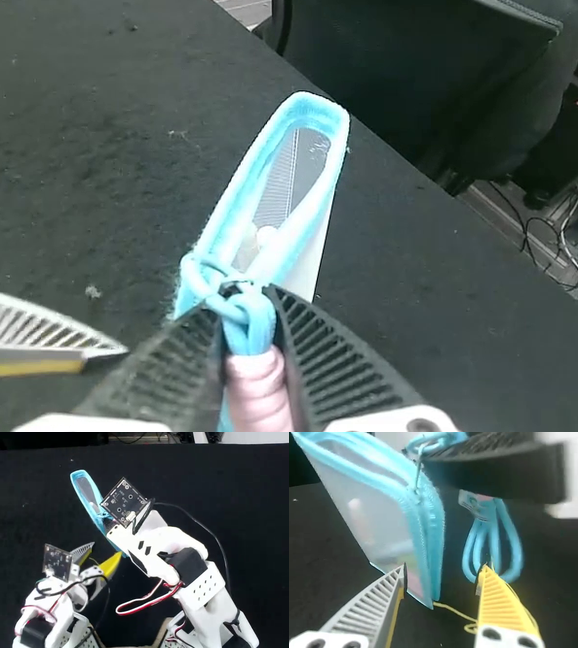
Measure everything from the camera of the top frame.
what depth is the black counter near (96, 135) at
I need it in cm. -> The depth is 40.6 centimeters.
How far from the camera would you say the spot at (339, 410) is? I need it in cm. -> It's about 8.2 centimeters away.
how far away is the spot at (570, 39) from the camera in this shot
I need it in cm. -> I'd say 54.1 centimeters.
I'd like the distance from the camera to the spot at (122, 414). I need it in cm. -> I'd estimate 7.6 centimeters.
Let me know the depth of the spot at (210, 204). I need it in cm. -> Roughly 39.3 centimeters from the viewpoint.
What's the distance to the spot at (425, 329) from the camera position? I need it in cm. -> It's about 37.7 centimeters away.
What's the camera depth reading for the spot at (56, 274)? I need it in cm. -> Looks like 32.7 centimeters.
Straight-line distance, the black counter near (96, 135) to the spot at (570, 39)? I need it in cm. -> approx 55.4 centimeters
